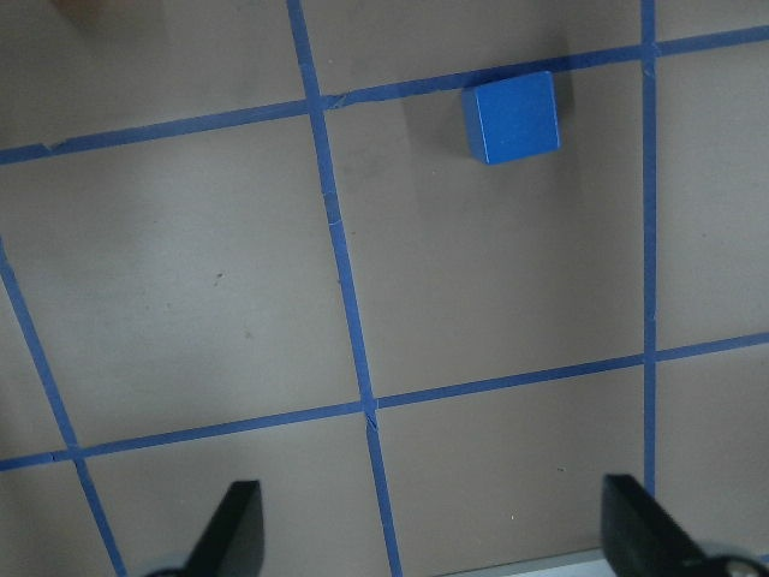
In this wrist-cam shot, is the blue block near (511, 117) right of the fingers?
Yes
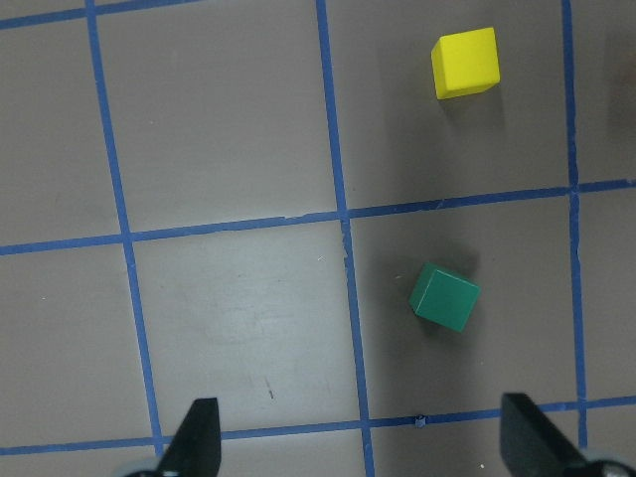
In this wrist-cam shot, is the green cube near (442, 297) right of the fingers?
Yes
